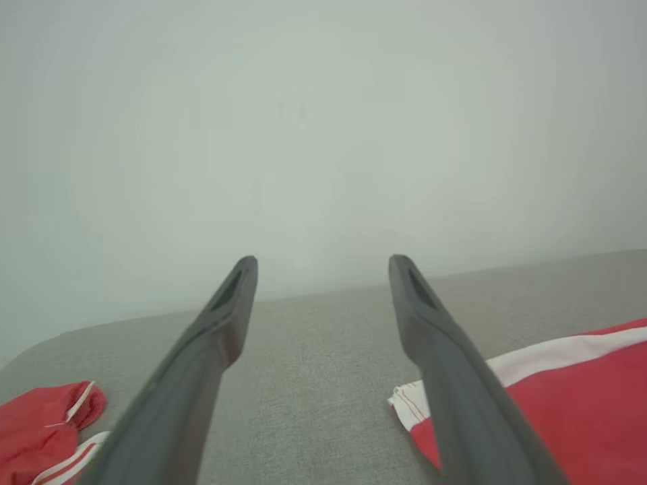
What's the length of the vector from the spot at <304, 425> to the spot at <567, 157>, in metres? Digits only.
0.696

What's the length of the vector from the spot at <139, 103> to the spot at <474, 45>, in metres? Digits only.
0.544

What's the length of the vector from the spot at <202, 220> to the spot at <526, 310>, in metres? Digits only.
0.506

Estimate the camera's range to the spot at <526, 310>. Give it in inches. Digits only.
16.1

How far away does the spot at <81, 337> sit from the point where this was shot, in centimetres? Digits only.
43.3

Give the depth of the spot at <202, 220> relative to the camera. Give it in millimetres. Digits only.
568

